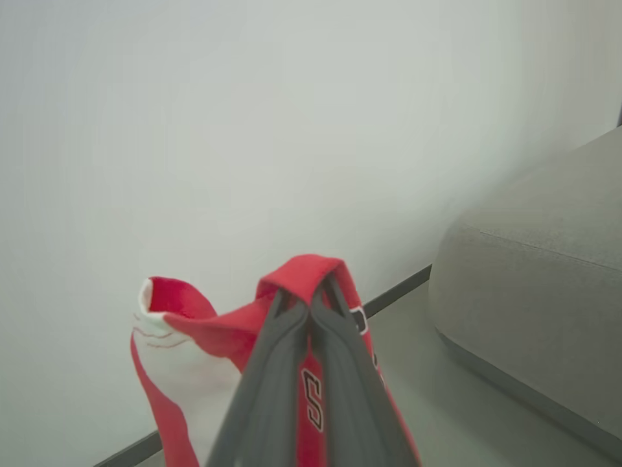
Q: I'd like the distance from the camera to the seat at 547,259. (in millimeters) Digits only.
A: 414
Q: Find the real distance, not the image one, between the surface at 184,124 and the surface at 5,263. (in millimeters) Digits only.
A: 289
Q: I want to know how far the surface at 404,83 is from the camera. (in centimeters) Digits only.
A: 65.9
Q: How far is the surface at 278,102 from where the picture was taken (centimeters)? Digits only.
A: 52.6
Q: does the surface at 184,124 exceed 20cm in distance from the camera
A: Yes.
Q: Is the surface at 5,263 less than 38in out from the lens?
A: Yes.
